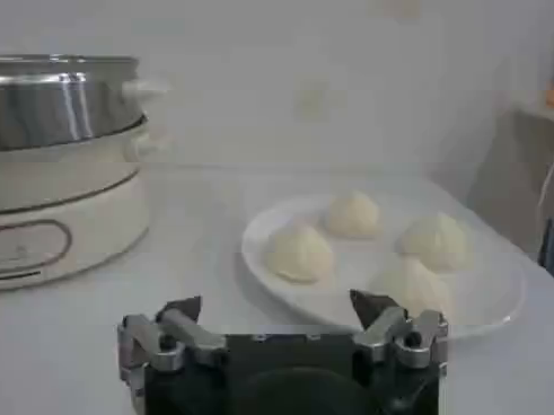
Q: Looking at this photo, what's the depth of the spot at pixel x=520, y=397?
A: 28.3 cm.
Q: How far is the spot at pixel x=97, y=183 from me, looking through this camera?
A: 37.9 cm.
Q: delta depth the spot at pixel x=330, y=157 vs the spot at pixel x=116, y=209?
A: 36.0 cm.
